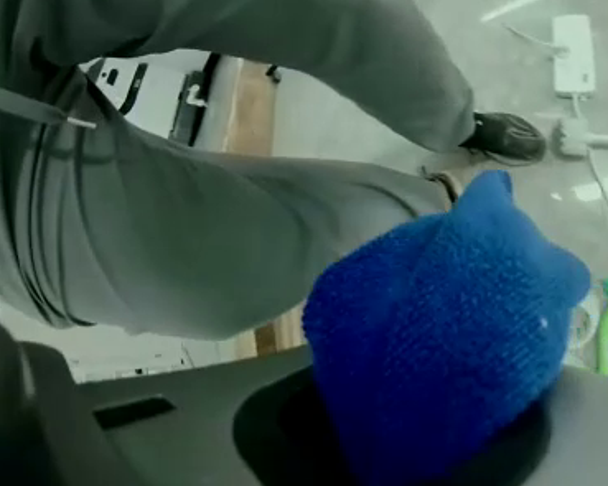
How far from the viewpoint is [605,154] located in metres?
0.295

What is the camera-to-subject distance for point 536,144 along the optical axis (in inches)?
17.26

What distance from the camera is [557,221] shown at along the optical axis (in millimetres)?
431

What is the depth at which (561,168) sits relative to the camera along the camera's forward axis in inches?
16.10

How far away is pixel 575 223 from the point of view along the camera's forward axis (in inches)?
15.30

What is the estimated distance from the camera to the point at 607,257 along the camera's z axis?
32.2cm

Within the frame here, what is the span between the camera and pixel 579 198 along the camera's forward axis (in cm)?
37.6

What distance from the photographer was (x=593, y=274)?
1.160 ft
